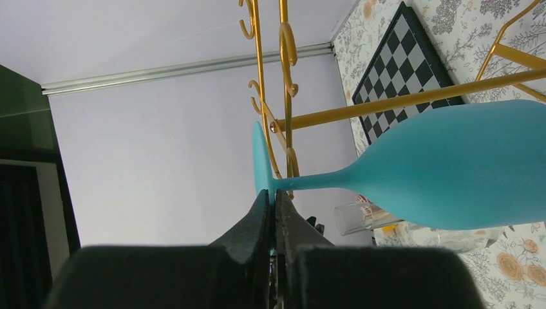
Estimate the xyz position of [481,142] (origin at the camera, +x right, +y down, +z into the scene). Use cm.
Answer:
(10.4, -0.8, 13.8)

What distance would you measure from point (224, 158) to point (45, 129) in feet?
7.241

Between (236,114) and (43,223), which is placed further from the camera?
(43,223)

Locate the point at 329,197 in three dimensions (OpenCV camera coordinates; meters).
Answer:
(0.190, 0.138, 0.974)

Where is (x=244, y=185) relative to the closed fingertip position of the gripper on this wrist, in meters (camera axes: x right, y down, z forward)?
(-0.103, 0.074, 0.795)

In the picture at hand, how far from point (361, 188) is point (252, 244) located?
0.103 meters

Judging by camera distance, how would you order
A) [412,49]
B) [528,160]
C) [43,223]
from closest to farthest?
1. [528,160]
2. [412,49]
3. [43,223]

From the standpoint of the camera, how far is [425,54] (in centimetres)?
47.5

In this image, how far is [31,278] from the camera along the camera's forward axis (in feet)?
6.500

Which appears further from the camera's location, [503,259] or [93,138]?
[93,138]

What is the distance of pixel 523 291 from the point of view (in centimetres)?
39.9

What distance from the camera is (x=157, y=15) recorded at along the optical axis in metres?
0.638

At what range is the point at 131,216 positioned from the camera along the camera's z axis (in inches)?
35.45

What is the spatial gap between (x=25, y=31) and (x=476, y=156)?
33.87 inches

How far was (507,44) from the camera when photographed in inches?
14.03

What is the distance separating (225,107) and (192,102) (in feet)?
0.370

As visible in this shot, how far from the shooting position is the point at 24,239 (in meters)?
1.993

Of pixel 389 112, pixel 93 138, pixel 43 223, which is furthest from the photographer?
pixel 43 223

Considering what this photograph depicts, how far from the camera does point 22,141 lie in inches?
83.85

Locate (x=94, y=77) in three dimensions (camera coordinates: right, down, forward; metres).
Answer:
(-0.584, -0.258, 0.888)

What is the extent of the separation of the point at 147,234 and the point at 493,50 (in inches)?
38.03

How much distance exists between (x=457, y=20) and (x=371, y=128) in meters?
0.327

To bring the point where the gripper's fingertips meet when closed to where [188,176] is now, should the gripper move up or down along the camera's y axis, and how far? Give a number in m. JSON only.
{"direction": "down", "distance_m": 0.043}

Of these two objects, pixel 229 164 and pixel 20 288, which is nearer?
pixel 229 164

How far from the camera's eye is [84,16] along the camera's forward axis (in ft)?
1.951

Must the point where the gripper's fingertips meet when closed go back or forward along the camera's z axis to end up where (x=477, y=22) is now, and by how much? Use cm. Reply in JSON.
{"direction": "forward", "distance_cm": 24.3}

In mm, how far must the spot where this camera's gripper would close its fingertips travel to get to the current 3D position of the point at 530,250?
433
